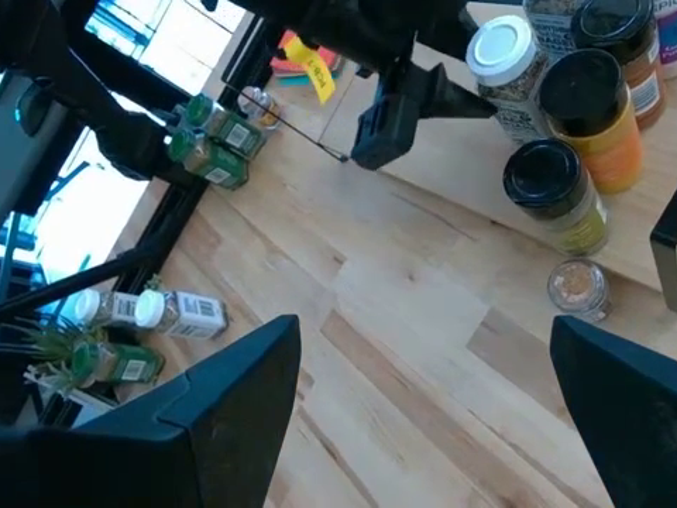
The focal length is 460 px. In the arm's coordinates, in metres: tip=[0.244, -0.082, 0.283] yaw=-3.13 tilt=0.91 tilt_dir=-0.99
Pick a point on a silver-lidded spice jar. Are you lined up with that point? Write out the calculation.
Silver-lidded spice jar: at (507, 58)
Spot straight below the gripper: (621, 400)
Error right in the picture ≈ -0.010 m
Error up in the picture ≈ 0.198 m
Picture right, in the arm's axes = (cos(yaw), sin(yaw)) = (cos(-3.13), sin(-3.13)) = (-1.000, -0.012)
Picture up, in the arm's axes = (-sin(yaw), cos(yaw)) = (0.012, -1.000)
Move = error right * picture right + error up * picture up = -0.010 * (-1.000, -0.012) + 0.198 * (0.012, -1.000) = (0.012, -0.198) m
New position = tip + move = (0.244, -0.082) + (0.012, -0.198) = (0.256, -0.280) m
Distance to move = sqrt(0.012^2 + (-0.198)^2) = 0.198 m
Lined up (within 0.02 m)? 0.198 >= 0.02, so no
